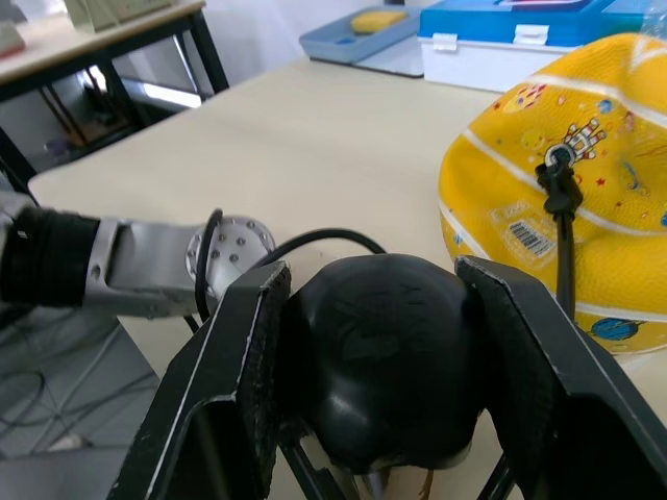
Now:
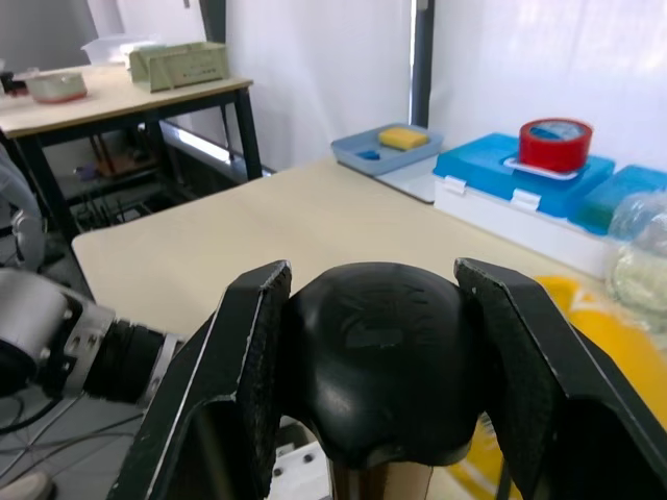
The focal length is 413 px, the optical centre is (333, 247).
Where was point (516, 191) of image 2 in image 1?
[518, 27]
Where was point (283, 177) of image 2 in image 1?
[254, 84]
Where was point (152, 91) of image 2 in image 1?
[96, 30]
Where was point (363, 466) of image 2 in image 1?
on the gripper
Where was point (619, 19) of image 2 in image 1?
out of view
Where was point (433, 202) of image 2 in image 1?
[422, 75]
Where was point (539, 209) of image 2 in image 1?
[548, 43]
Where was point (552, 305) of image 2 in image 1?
on the gripper
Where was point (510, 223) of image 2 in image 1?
[514, 71]
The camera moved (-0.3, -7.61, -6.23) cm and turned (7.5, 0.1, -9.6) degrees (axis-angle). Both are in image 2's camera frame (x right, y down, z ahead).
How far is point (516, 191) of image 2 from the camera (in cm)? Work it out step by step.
Same point in image 1: (518, 27)
Lens distortion: small
Corrected for the turn = (518, 27) rotated by (-7.5, -0.1, 9.6) degrees = (535, 123)
Disparity in y = 123 - 191 = -68 px
Pixels from centre = 123 - 247 = -124 px
Depth = (focal length × move down - pixels from centre × move ahead) / disparity = (413 × (-7.61) - (-124) × (-6.23)) / (-68) = (-3142.93 - 772.52) / (-68) = -3915.45 / (-68) = 57.6 cm
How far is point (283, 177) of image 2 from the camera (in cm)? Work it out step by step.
Same point in image 1: (254, 84)
Lens distortion: small
Corrected for the turn = (254, 84) rotated by (-7.5, -0.1, 9.6) degrees = (279, 133)
Disparity in y = 133 - 177 = -44 px
Pixels from centre = 133 - 247 = -114 px
Depth = (focal length × move down - pixels from centre × move ahead) / disparity = (413 × (-7.61) - (-114) × (-6.23)) / (-44) = (-3142.93 - 710.22) / (-44) = -3853.15 / (-44) = 87.6 cm
